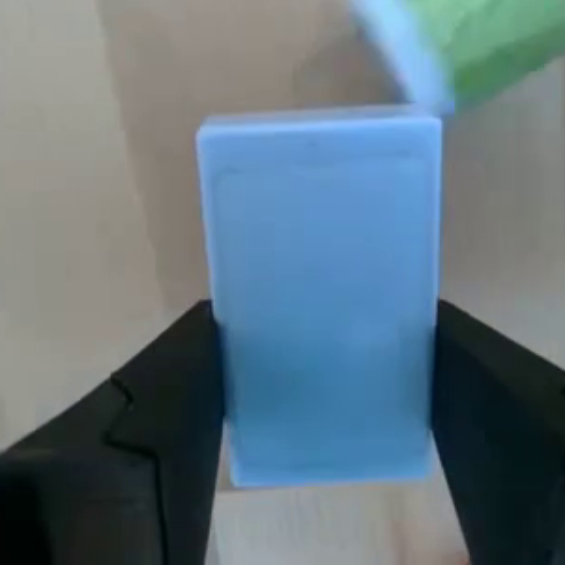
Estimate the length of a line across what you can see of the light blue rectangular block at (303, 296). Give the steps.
Real size ≈ 3.4 cm
Edges: (212, 300), (436, 292)
Size in the image = √((436 - 212)² + (300 - 292)²) = 224 px
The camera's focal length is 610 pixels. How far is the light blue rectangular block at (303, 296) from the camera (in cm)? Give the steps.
Depth = focal length · real size / size in the image = 610 · 3.4 / 224 = 9.3 cm
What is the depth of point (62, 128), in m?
0.135
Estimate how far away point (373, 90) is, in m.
0.128
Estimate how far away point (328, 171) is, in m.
0.086
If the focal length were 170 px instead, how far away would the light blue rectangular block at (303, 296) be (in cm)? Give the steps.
Depth = focal length · real size / size in the image = 170 · 3.4 / 224 = 2.6 cm
